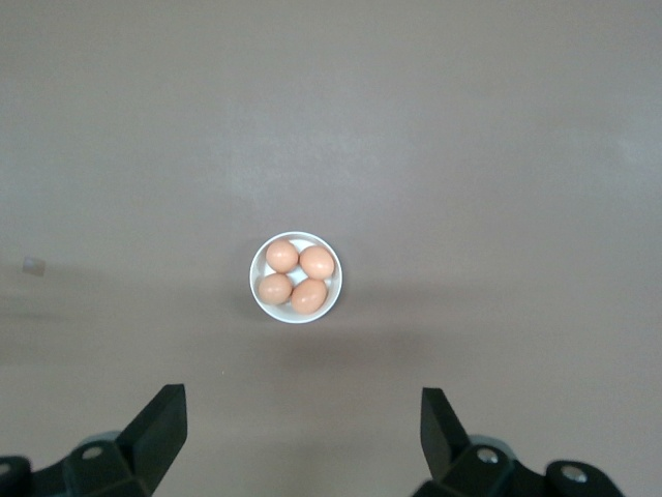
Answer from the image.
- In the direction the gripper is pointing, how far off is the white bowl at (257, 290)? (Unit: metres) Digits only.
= 0.36
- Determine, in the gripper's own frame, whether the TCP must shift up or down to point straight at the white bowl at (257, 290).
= down
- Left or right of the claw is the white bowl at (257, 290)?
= left
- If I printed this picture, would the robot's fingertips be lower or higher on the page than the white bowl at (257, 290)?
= lower
